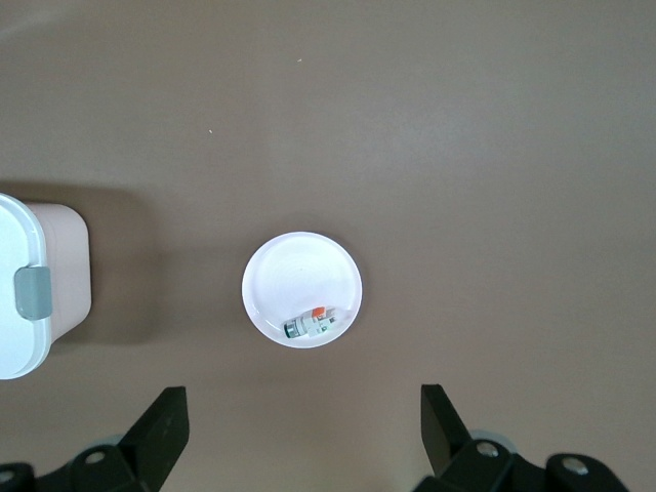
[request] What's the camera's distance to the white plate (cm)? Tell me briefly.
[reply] Estimated at 60.9 cm.
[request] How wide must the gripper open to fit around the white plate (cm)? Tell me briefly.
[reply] I'd put it at 18.3 cm.
